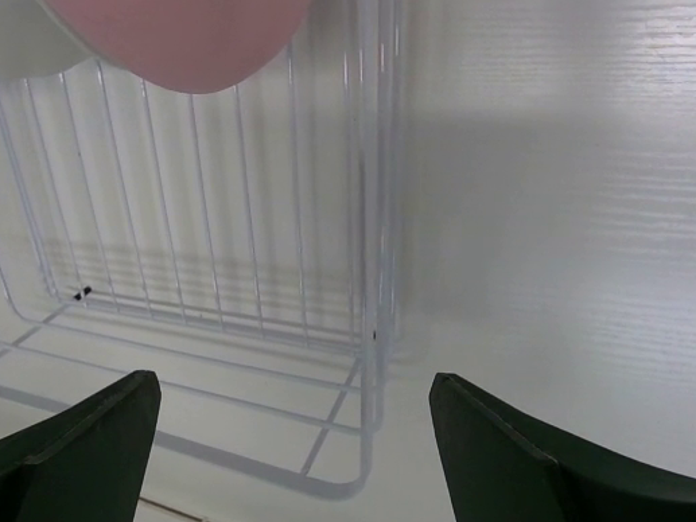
The remaining forward travel before the fingers are even with the pink plate at (191,35) is 7.9 centimeters.
In this image, the dish rack at (84,226) sits on the gripper's left.
The estimated depth of the dish rack at (84,226) from the camera is 39.0 centimeters.
